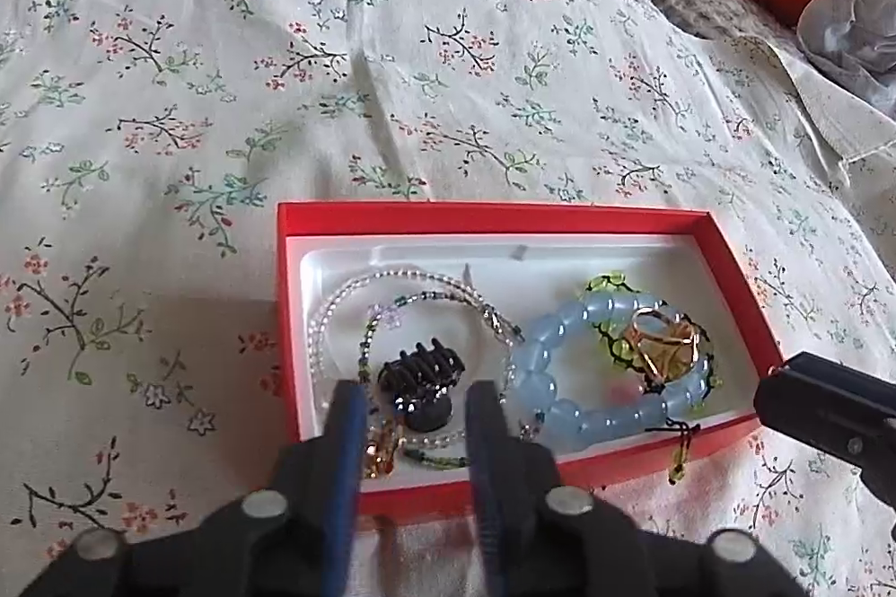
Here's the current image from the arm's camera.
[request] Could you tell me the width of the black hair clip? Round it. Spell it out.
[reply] Two centimetres
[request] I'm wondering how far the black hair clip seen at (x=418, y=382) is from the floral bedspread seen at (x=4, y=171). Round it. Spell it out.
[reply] Twenty-two centimetres
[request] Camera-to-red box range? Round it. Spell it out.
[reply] Seventeen centimetres
